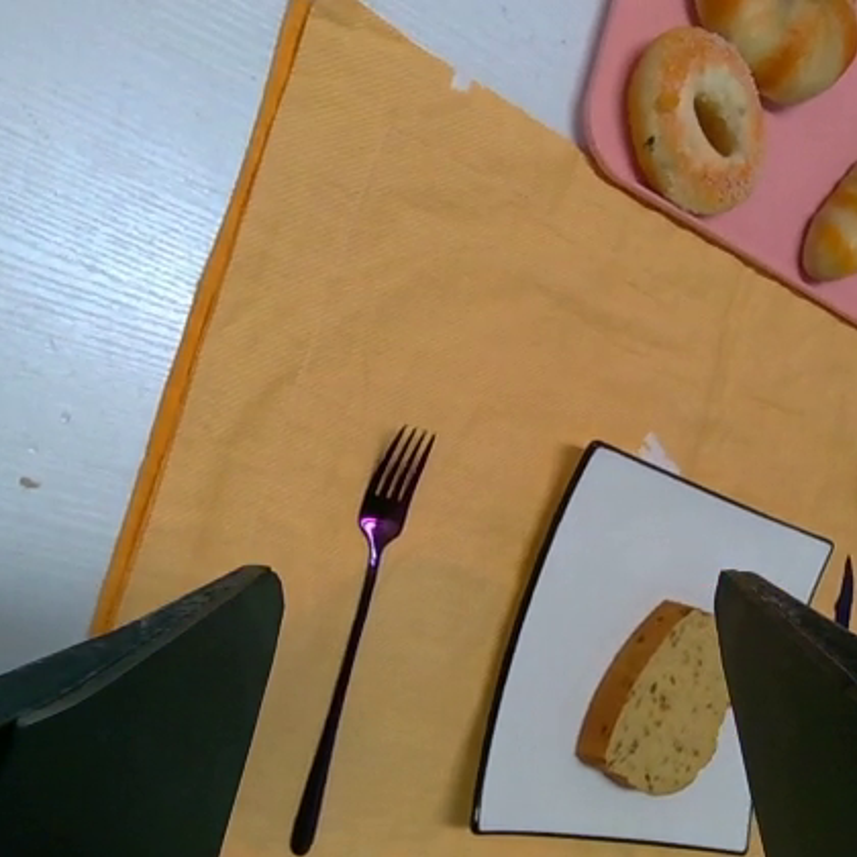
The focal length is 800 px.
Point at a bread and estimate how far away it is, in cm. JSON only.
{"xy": [653, 719], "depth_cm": 45.5}
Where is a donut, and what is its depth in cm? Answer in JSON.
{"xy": [690, 96], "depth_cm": 42.5}
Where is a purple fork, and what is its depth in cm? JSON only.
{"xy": [390, 488], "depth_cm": 39.0}
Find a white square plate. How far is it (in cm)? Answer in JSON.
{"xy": [641, 539], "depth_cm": 45.8}
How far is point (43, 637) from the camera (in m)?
0.33
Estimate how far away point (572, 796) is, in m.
0.45
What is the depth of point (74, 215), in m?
0.32
